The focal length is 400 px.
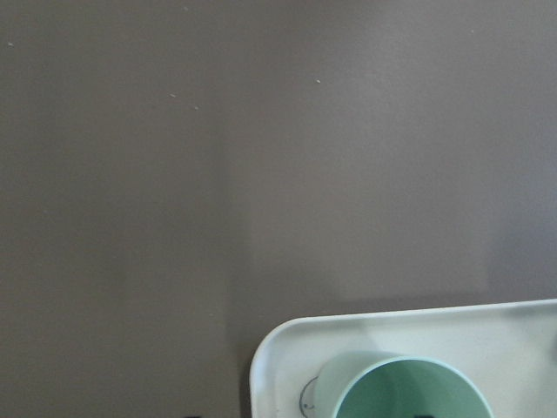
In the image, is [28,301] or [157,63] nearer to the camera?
[28,301]

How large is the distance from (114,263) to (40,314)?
0.051 metres

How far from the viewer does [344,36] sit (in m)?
0.295

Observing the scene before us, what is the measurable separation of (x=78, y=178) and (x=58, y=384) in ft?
0.406

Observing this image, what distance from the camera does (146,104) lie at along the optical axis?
0.270 meters

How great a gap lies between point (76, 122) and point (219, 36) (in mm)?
113

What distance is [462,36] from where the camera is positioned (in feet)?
1.003

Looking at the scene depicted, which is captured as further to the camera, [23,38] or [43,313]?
[23,38]

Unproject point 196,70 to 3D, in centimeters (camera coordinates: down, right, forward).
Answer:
(-9.6, -5.7, 27.8)

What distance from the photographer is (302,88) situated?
285 millimetres

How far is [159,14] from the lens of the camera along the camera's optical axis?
0.924 ft

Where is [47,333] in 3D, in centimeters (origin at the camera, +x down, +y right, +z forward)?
(7.3, -13.8, 24.0)

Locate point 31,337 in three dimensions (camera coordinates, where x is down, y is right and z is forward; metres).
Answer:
(0.075, -0.146, 0.239)

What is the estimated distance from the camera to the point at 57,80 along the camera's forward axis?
266mm

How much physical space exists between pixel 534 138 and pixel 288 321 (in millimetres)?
226

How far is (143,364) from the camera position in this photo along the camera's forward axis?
24.3 centimetres

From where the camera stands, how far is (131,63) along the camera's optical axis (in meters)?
0.274

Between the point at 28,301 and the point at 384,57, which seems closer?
the point at 28,301

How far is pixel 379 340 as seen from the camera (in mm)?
259

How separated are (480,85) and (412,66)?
0.053 metres

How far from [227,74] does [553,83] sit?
0.247 meters
